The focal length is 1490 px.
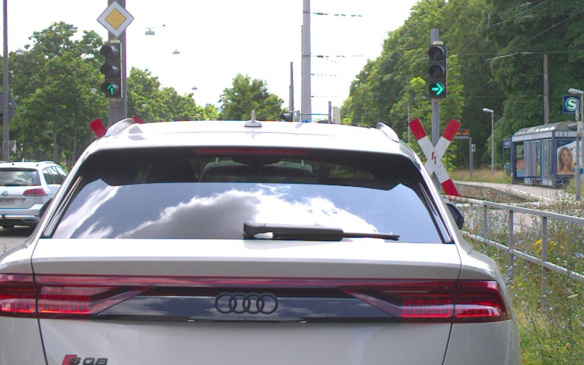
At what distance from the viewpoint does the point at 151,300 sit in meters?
4.79

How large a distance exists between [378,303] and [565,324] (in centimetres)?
507

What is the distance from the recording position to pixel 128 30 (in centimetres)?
2225

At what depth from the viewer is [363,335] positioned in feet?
15.3

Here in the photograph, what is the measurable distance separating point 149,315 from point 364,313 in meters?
0.69

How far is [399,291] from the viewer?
15.6 ft

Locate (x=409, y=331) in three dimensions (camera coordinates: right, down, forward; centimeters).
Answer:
(38, 47, 474)

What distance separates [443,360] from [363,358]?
0.26m

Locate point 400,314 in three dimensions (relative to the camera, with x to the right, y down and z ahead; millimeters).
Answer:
(350, 423, 4792)

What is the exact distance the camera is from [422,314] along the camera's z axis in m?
4.74

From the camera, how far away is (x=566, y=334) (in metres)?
9.38

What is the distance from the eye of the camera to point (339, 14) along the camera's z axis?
5743cm

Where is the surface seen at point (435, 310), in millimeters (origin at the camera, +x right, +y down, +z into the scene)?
(471, 416, 4870)

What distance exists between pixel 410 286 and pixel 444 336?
0.63ft

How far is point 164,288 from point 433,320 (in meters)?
0.87

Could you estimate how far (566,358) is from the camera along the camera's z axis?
793 cm

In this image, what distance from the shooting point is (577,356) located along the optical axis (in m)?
8.05

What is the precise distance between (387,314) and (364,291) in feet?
0.38
